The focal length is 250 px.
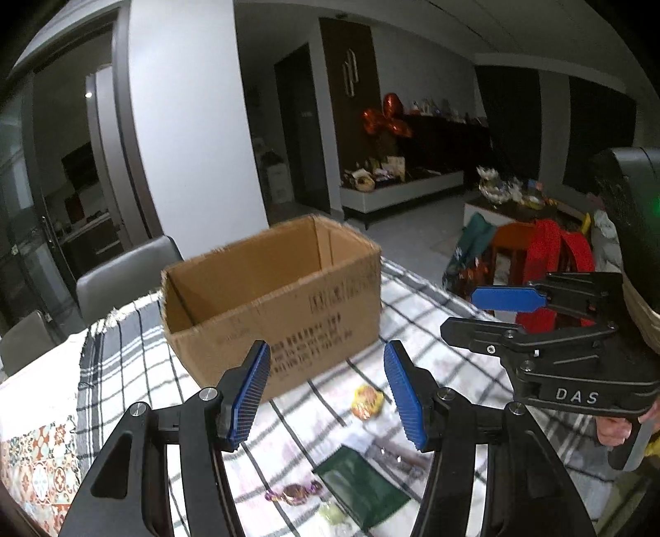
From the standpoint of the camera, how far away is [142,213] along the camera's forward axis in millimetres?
1039

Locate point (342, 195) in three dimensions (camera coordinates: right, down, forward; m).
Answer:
(0.155, -0.879, 2.517)

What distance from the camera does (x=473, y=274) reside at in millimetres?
518

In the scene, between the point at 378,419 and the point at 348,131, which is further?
the point at 348,131

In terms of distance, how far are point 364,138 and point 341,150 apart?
306mm

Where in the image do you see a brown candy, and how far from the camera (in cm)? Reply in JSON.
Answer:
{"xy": [295, 494], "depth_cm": 17.7}

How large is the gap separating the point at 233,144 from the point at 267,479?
54.56 inches

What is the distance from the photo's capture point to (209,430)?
2.41 inches

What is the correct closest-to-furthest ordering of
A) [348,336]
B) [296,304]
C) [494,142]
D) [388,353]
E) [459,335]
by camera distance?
[388,353], [459,335], [296,304], [348,336], [494,142]

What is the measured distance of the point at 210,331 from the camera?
0.196 meters

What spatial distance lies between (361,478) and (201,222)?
135.9cm

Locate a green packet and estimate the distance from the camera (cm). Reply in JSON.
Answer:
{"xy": [363, 488], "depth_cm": 17.9}

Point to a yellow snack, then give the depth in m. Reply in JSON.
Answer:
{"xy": [367, 403], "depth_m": 0.257}

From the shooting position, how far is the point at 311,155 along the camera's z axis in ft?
9.066

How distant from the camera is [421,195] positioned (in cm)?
267.3

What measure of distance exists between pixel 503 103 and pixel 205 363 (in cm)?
483.4

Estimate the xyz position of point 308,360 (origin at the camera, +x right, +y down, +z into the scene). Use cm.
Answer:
(-2.1, 9.2, 28.4)

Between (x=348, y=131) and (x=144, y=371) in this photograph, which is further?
(x=348, y=131)

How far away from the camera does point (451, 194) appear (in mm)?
3137

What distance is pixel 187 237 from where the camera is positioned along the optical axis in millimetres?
1219
